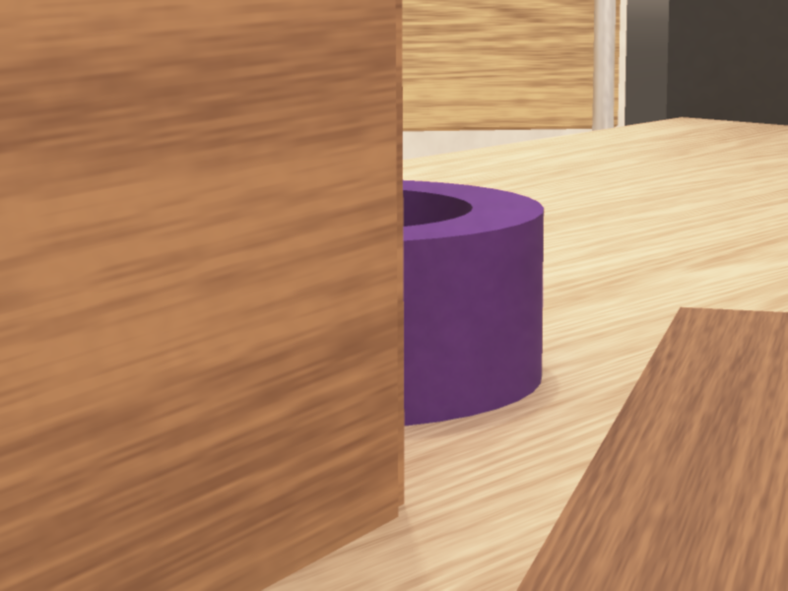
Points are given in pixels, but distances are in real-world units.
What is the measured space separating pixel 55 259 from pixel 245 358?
58 mm

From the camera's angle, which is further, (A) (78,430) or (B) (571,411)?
(B) (571,411)

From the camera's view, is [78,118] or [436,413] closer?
[78,118]

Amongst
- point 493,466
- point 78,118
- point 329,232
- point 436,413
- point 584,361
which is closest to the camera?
point 78,118

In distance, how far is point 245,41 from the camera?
0.337 m

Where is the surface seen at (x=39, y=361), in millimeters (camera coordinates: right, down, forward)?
(-57, 10, 297)

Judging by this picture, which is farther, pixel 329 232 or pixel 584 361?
pixel 584 361

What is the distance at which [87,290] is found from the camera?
12.04 inches

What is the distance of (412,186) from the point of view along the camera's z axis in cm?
55.7

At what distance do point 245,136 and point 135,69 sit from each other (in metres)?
0.034

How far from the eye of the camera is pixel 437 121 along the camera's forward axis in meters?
2.412

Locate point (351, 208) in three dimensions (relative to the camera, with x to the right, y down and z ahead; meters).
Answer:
(-0.009, -0.018, 0.374)

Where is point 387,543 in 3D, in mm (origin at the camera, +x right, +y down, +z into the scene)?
(-1, 51, 386)

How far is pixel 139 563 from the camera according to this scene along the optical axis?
1.067ft

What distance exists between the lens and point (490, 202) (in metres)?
0.526

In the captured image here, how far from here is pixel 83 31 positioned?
0.299 meters

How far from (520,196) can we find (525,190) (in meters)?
0.343

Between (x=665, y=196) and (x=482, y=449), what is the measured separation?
42.6 centimetres

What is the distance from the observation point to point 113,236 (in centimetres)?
31.0

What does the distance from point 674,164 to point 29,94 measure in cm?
70.6

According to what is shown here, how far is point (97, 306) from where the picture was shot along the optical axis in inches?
12.14

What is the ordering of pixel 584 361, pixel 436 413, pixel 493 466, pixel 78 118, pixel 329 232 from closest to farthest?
1. pixel 78 118
2. pixel 329 232
3. pixel 493 466
4. pixel 436 413
5. pixel 584 361

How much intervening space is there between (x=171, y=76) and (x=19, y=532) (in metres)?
0.082
